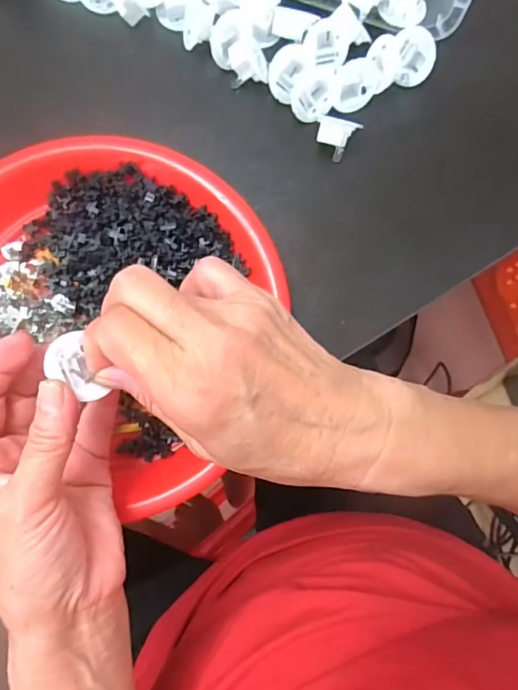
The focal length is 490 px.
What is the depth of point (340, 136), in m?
0.315
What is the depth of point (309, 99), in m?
0.324
